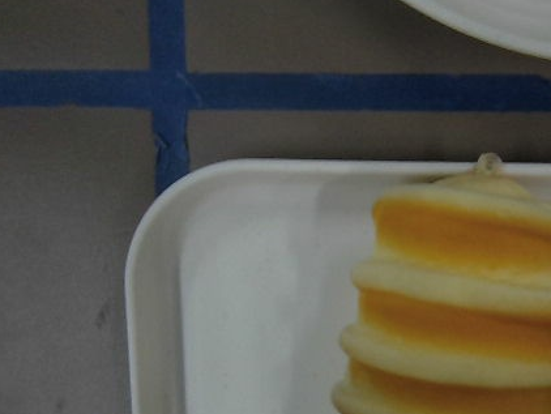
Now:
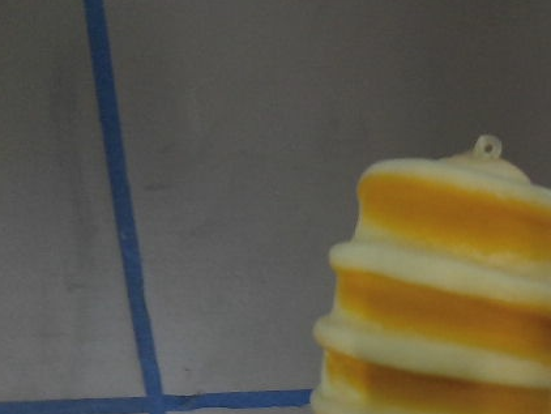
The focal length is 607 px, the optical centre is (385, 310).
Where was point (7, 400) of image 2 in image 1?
out of view
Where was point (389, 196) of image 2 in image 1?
moved
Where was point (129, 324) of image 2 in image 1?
out of view
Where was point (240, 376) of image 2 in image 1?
out of view
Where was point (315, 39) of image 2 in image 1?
out of view
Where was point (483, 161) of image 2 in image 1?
moved
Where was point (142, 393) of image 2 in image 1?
out of view
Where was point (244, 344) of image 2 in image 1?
out of view
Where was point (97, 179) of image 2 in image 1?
out of view
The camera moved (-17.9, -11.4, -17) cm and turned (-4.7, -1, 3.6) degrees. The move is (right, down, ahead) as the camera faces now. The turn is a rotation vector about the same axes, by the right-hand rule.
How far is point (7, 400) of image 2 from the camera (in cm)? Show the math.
Match in image 1: out of view, so can't triangulate
Estimated depth ≈ 34.5 cm
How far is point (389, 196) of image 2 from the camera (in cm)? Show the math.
Match in image 1: it moved, so can't triangulate
Estimated depth ≈ 12.4 cm
